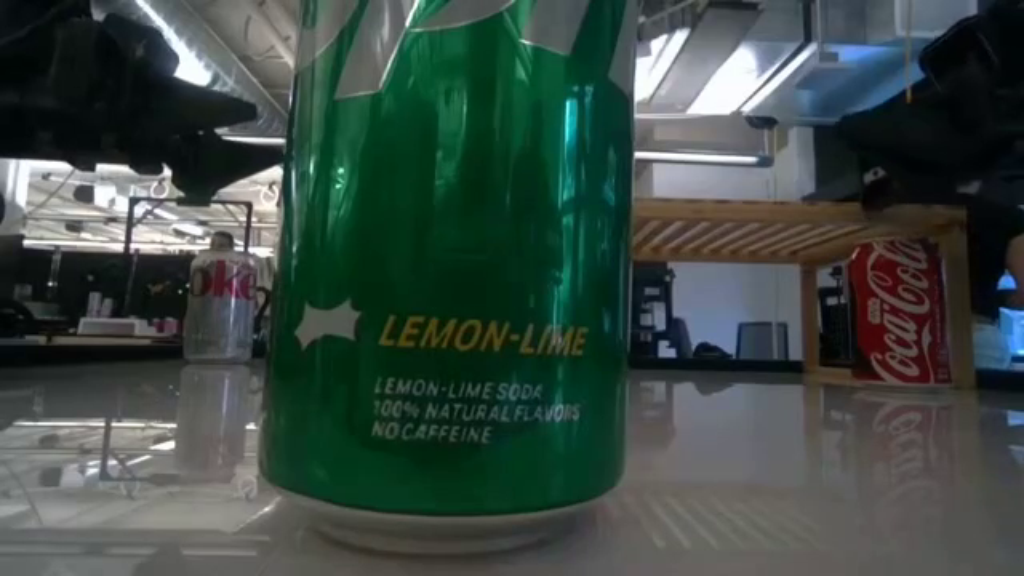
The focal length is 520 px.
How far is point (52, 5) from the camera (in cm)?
39.0
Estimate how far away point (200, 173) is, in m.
0.441
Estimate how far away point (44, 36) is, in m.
0.385
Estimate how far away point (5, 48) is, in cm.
36.7
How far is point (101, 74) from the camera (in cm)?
32.8
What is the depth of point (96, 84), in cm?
33.2
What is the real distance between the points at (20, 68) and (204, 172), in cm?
13.2
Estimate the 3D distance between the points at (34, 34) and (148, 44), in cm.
7.2
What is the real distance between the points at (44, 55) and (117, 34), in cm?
10.6
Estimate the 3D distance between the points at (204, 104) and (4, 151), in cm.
15.6
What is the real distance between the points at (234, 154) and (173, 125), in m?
0.093
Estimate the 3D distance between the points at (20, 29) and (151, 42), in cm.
8.0
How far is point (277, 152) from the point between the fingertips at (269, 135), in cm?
3.5
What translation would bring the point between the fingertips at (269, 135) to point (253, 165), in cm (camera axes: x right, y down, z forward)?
-2.7, 1.7, 3.0
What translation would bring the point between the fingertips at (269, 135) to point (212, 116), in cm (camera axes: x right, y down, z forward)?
-1.7, 0.1, -4.9
